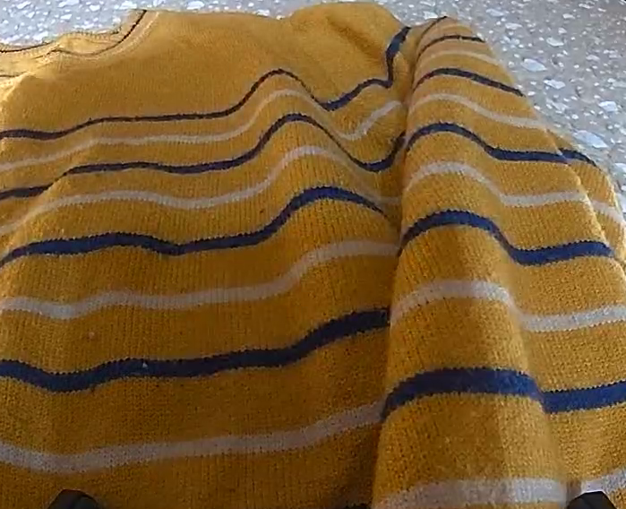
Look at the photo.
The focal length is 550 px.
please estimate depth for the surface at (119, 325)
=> roughly 13.1 centimeters
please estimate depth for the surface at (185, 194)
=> roughly 17.2 centimeters
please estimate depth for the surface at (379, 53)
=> roughly 25.2 centimeters
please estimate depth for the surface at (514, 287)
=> roughly 12.3 centimeters
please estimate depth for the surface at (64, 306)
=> roughly 13.3 centimeters
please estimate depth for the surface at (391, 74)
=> roughly 23.8 centimeters
